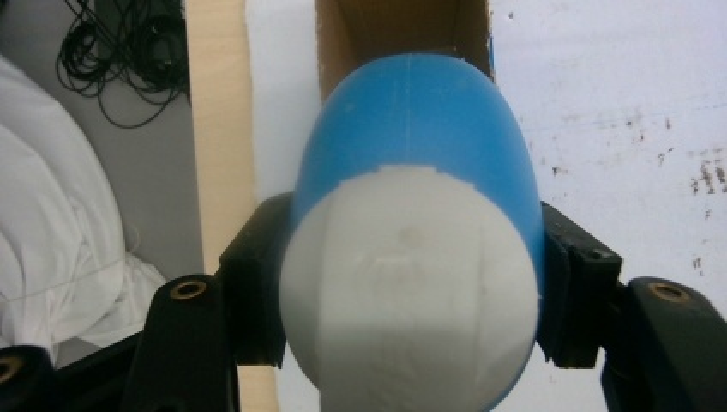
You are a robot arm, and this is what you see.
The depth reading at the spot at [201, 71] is 16.9 in.
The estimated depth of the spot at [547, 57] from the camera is 13.8 in.
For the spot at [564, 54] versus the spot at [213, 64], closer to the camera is the spot at [564, 54].
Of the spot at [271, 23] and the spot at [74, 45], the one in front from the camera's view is the spot at [271, 23].
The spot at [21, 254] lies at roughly 43.3 in from the camera.
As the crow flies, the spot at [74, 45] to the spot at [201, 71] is 43.0 in.
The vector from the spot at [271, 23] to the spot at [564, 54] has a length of 11.8 in.
